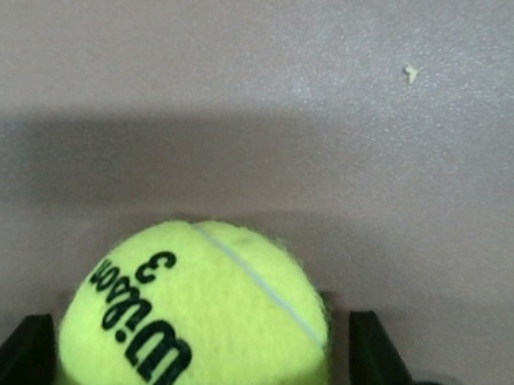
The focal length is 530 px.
Find the distance between the ball at <195, 347> and the camera.
114 millimeters
